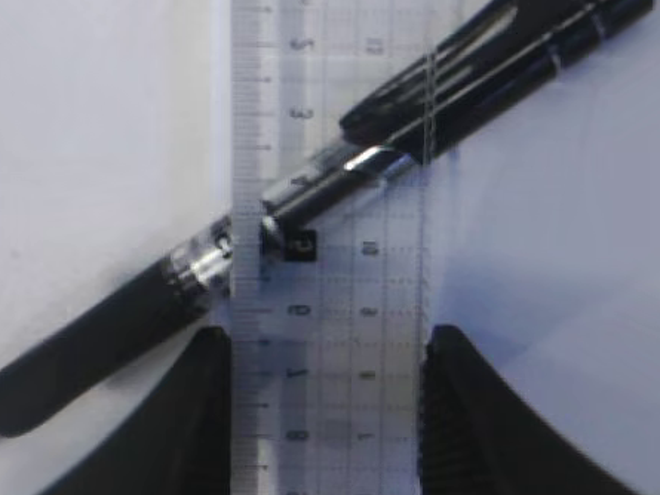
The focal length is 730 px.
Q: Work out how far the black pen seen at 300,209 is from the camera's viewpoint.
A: 4.4 inches
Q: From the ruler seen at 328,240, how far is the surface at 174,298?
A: 1.1 inches
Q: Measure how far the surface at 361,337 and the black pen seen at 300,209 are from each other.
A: 0.9 inches
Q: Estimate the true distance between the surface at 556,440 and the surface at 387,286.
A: 1.4 inches
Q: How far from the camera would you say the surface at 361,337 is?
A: 4.5 inches
